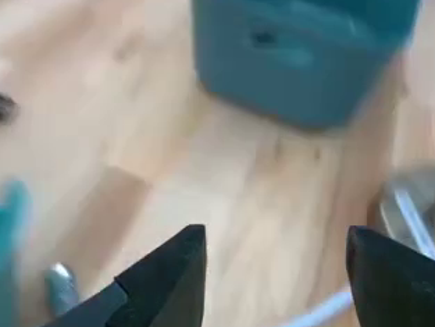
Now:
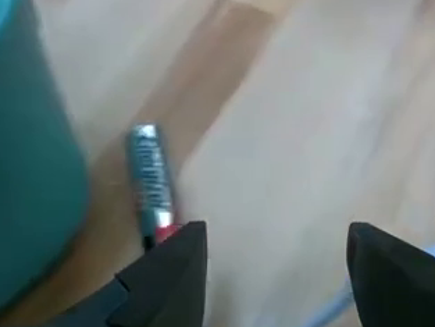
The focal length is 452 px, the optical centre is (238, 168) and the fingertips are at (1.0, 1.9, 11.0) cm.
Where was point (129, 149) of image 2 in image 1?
[49, 287]
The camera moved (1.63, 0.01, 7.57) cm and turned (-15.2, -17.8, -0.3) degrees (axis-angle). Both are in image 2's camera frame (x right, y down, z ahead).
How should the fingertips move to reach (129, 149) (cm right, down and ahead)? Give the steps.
Match in image 1: (49, 287)
Lens distortion: small
With the camera's turn undone = (49, 287) rotated by (15.2, 17.8, 0.3) degrees = (203, 159)
Disparity in x = 203 - 129 = 74 px
Pixels from centre = 203 - 238 = -35 px
Depth = (focal length · move right - pixels from centre · move ahead) / disparity = (452 · 1.63 - (-35) · 7.57) / 74 = (736.76 - (-264.95)) / 74 = 1001.71 / 74 = 13.5 cm
Right of the camera = (x - centre x) · depth / focal length = (129 - 238) · 13.5 / 452 = -3.3 cm
Down from the camera = (y - centre y) · depth / focal length = (149 - 168) · 13.5 / 452 = -0.6 cm
From the fingertips = (right, down, depth) - fingertips = (-3.3, -0.6, 13.5) - (1.0, 1.9, 11.0) = (-4.3, -2.5, 2.5) cm
Between the fingers? no
